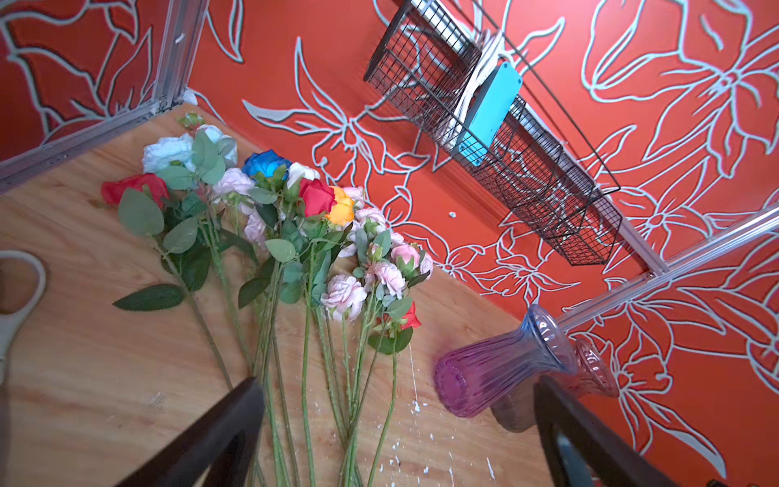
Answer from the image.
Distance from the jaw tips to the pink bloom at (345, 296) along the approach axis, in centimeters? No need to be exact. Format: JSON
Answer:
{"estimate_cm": 27}
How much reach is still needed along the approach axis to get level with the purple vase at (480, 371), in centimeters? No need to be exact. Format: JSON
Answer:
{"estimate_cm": 23}
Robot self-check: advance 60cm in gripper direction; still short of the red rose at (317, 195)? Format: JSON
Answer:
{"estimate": false}
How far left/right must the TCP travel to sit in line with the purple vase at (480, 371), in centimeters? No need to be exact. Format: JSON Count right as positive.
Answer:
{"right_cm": 14}
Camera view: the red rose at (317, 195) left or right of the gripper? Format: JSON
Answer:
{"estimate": "left"}
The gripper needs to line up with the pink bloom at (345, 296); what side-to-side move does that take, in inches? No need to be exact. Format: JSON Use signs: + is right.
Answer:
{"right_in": -3}
